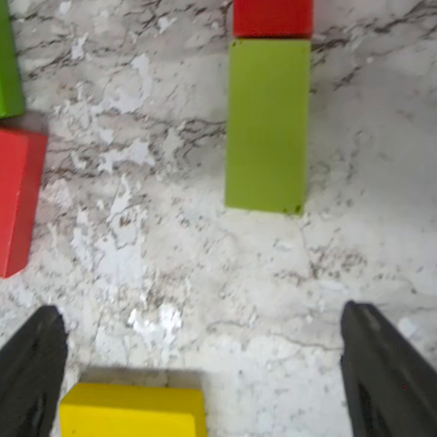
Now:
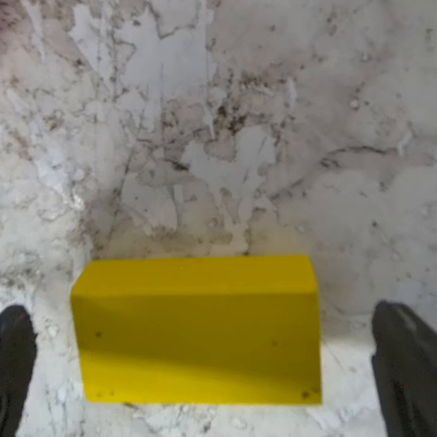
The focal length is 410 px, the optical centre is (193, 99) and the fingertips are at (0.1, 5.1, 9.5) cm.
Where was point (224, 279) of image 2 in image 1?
[144, 402]
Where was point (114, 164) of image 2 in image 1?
[91, 320]
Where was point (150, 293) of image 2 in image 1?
[101, 408]
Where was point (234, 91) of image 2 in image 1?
[156, 282]
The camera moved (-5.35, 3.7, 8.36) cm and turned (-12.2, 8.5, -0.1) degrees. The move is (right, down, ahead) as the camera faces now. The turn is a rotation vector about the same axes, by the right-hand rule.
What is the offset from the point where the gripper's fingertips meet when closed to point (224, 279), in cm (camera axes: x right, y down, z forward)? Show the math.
Same point in image 1: (144, 402)
Lens distortion: small
With the camera's turn undone = (144, 402) rotated by (12.2, -8.5, 0.1) degrees = (90, 290)
Parallax in x = 90 − 224 = -134 px
Pixels from centre = 90 − 193 = -103 px
Depth = (focal length × move right − pixels from centre × move ahead) / parallax = (410 × (-5.35) − (-103) × 8.36) / (-134) = (-2193.5 − (-861.08)) / (-134) = -1332.42 / (-134) = 9.9 cm
Right of the camera ≈ 0.7 cm
Down from the camera ≈ 4.1 cm
Offset = (right, down, depth) − fingertips = (0.7, 4.1, 9.9) − (0.1, 5.1, 9.5) = (0.6, -1.0, 0.4) cm
Would the fingertips close on that exact spot? maybe
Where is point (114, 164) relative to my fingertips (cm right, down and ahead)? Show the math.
Same point in image 1: (91, 320)
Lens distortion: small
With the camera's turn undone = (91, 320) rotated by (12.2, -8.5, 0.1) degrees = (35, 225)
Parallax in x = 35 − 114 = -79 px
Pixels from centre = 35 − 193 = -158 px
Depth = (focal length × move right − pixels from centre × move ahead) / parallax = (410 × (-5.35) − (-158) × 8.36) / (-79) = (-2193.5 − (-1320.88)) / (-79) = -872.62 / (-79) = 11.0 cm
Right of the camera = (x − centre x) × depth / focal length = (114 − 193) × 11.0 / 410 = -2.1 cm
Down from the camera = (y − centre y) × depth / focal length = (164 − 99) × 11.0 / 410 = 1.7 cm
Offset = (right, down, depth) − fingertips = (-2.1, 1.7, 11.0) − (0.1, 5.1, 9.5) = (-2.2, -3.4, 1.5) cm
Would the fingertips close on that exact spot? no
